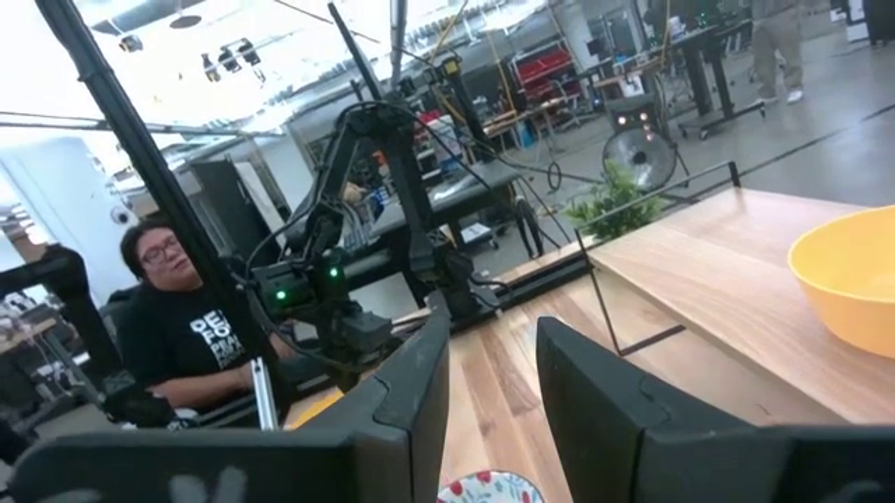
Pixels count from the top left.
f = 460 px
Question: sideways move needed to align with the yellow bowl at <843, 253>?
A) 0.242 m right
B) 0.242 m left
Answer: A)

Question: How much does the wrist need to advance for the fingertips to be even with the yellow bowl at <843, 253>?
A) 0.441 m
B) 0.110 m
C) 0.278 m
D) 0.174 m
Answer: D)

